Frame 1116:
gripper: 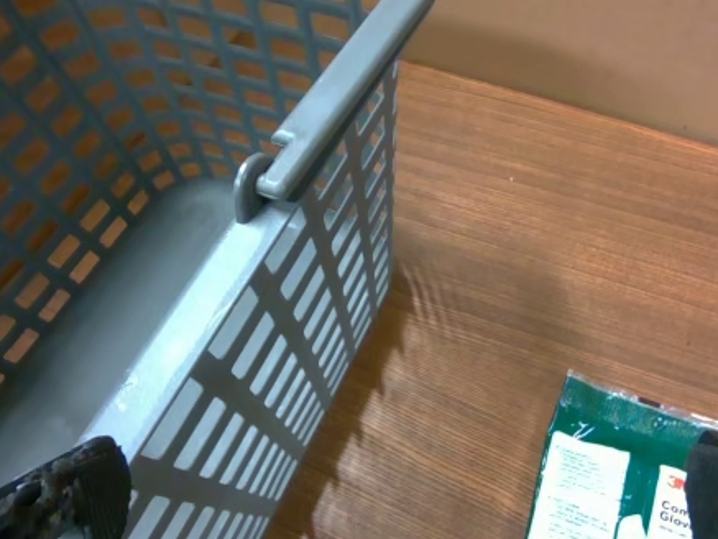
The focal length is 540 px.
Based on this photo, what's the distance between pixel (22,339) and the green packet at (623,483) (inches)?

~17.5 inches

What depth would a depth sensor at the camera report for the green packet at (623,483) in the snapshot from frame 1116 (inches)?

~13.2 inches

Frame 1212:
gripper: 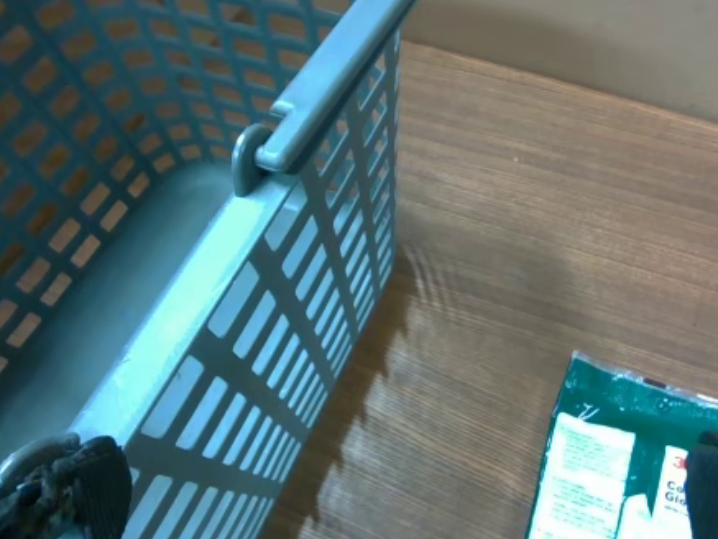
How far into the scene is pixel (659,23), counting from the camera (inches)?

~16.8 inches

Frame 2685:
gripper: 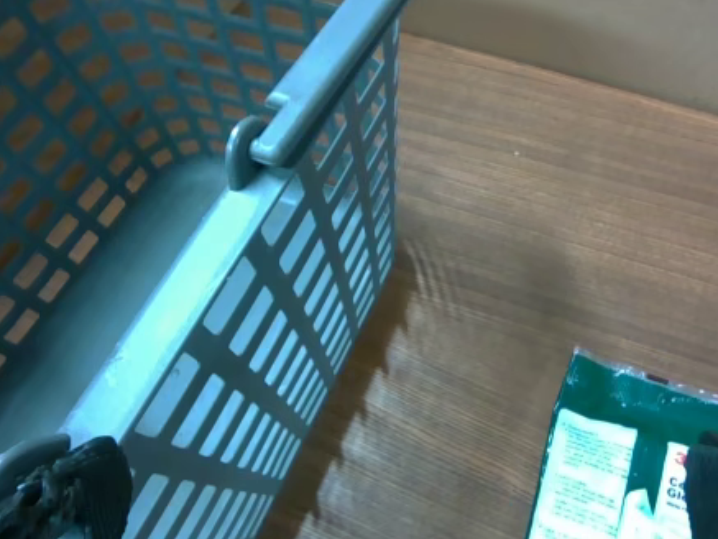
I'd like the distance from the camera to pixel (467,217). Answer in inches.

~17.8 inches

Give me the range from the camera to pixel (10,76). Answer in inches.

~13.5 inches

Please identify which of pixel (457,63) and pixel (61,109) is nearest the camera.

pixel (61,109)

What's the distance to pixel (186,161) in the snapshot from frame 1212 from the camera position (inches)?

~18.7 inches

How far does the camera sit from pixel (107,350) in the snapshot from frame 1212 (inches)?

~16.2 inches

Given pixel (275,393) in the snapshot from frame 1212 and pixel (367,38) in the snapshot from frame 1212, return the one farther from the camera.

pixel (275,393) in the snapshot from frame 1212

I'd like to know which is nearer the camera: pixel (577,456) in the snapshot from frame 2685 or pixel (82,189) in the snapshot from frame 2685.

pixel (577,456) in the snapshot from frame 2685

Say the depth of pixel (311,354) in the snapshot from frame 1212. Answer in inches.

~10.8 inches

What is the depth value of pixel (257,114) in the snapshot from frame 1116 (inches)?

~15.2 inches

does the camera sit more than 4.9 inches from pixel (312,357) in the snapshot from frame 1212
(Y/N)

Y

